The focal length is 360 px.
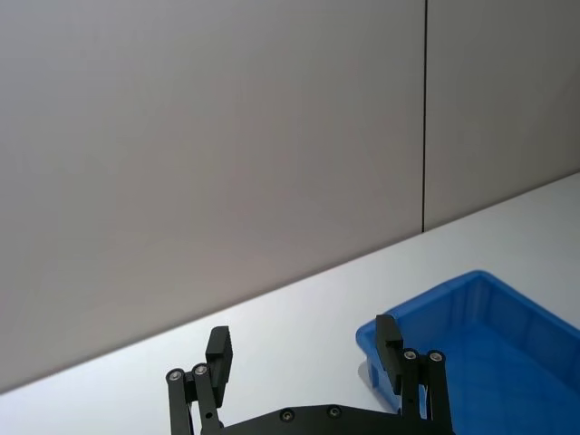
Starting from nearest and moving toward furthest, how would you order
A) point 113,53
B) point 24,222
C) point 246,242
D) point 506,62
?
point 113,53
point 24,222
point 246,242
point 506,62

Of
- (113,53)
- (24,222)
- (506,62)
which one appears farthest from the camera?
(506,62)

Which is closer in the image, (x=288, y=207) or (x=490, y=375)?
(x=490, y=375)

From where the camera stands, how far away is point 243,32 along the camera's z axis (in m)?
0.39

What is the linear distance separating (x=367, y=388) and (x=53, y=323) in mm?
381

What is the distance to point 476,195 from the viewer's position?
0.62 meters

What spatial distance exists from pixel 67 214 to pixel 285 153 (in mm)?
263

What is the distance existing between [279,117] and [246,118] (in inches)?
1.63

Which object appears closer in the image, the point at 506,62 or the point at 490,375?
the point at 490,375

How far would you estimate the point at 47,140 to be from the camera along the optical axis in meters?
0.36

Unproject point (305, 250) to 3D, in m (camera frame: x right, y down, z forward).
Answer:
(0.022, 0.057, 0.537)

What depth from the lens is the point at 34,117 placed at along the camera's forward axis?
348 mm

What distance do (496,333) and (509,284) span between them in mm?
101

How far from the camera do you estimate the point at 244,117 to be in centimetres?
42.5

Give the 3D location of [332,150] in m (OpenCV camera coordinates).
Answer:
(0.055, -0.084, 0.487)

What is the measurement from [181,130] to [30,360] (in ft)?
1.13

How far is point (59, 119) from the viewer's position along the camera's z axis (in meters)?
0.36

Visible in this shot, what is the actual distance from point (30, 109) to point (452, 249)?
1.870ft

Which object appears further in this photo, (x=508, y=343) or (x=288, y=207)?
(x=288, y=207)

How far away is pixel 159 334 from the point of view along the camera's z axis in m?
0.49

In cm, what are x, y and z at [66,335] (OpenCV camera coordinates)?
(-28.4, 15.6, 44.7)

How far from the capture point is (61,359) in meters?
0.46

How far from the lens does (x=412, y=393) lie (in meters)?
0.14
